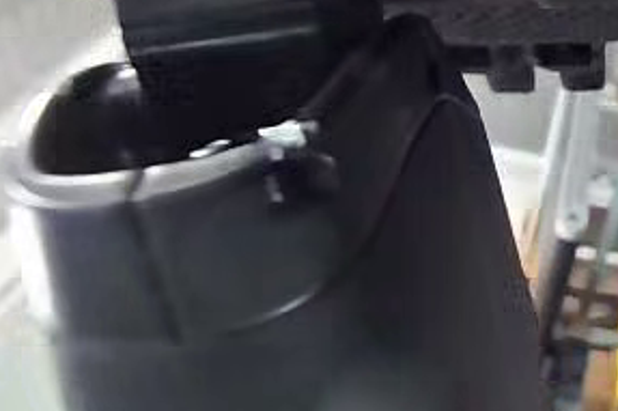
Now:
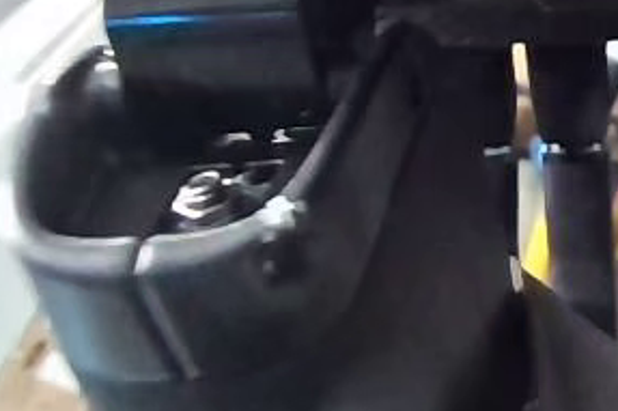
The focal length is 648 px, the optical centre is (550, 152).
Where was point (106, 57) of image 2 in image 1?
on the gripper
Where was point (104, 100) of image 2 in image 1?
on the gripper
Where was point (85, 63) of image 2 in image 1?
on the gripper
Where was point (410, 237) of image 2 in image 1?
on the gripper
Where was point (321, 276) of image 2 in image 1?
on the gripper
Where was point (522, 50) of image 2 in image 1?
hidden
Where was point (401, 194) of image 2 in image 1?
on the gripper
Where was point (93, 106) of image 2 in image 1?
on the gripper
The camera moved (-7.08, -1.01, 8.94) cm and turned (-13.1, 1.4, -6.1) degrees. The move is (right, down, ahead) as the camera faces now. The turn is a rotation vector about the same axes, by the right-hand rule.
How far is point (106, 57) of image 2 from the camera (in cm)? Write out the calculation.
Same point in image 1: it moves with the camera, so can't triangulate
Depth by eye ≈ 6.2 cm
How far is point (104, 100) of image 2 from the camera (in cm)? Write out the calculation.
Same point in image 1: it moves with the camera, so can't triangulate
Depth by eye ≈ 6.1 cm
